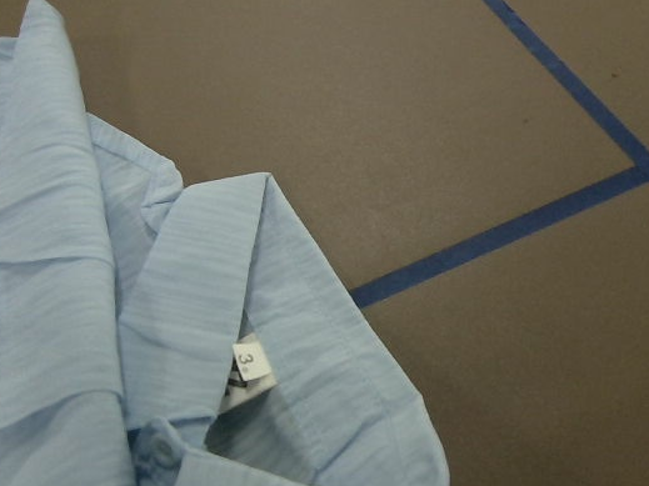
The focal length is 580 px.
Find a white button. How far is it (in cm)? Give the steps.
Position in the image: (163, 450)
Edge pixels: (154, 435), (170, 466)
Size in pixels = √((170 − 154)² + (466 − 435)²) = 35 px
Actual size ≈ 1.2 cm
Depth = focal length × actual size ÷ size in pixels = 580 × 1.2 ÷ 35 = 19.9 cm
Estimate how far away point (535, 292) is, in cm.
23.3
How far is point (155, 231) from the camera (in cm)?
26.3
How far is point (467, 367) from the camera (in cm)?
21.9
